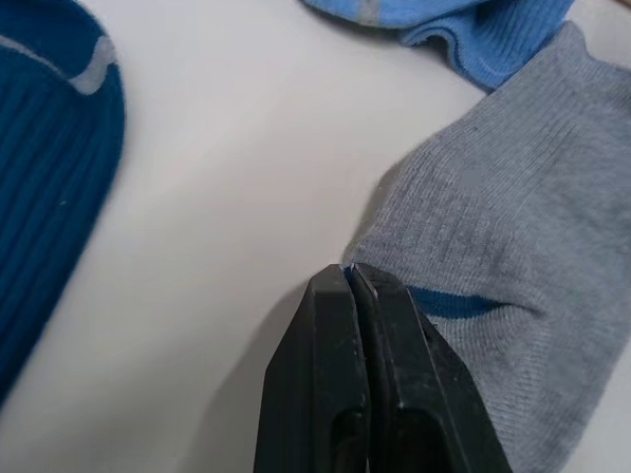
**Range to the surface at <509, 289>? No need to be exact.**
10 cm

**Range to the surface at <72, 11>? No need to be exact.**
10 cm

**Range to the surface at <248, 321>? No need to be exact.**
10 cm

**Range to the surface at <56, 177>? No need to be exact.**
9 cm

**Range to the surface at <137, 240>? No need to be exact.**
10 cm

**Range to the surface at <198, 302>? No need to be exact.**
10 cm

